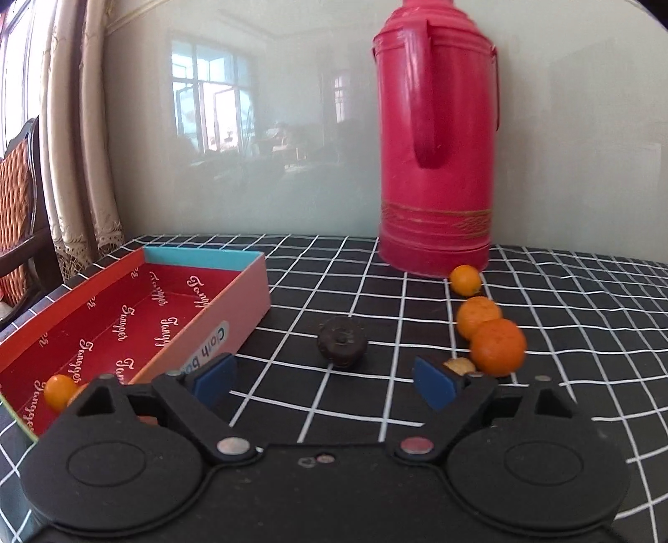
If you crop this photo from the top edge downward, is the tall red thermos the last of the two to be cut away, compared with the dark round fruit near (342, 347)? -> no
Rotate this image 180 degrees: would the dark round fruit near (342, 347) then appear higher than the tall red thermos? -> yes
